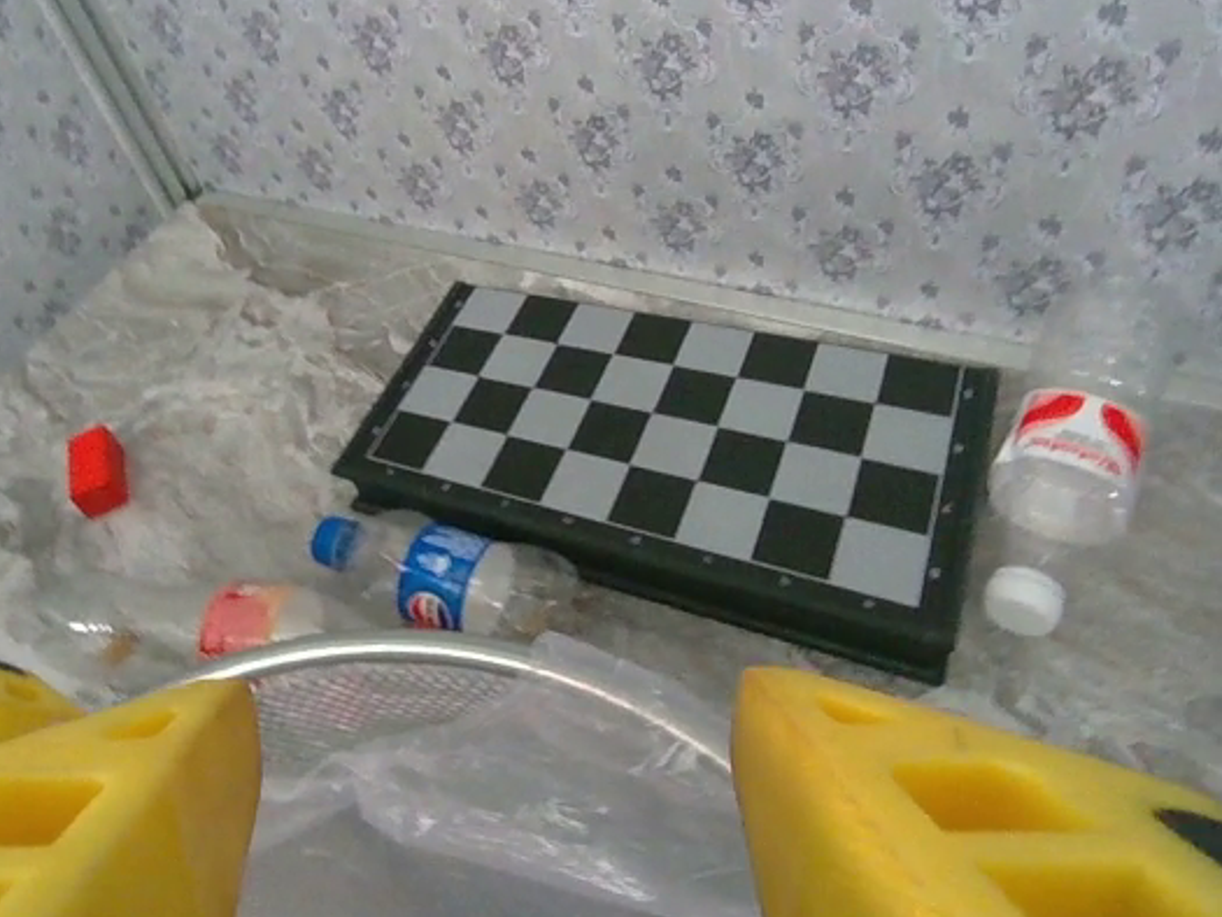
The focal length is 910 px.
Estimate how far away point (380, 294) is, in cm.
74.0
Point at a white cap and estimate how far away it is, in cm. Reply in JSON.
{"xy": [1025, 599], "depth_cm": 41.7}
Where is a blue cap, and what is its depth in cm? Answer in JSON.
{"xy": [331, 545], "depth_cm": 52.9}
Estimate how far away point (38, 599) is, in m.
0.60
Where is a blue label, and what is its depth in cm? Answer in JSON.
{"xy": [441, 564], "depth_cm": 48.3}
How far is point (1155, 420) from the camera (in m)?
0.51
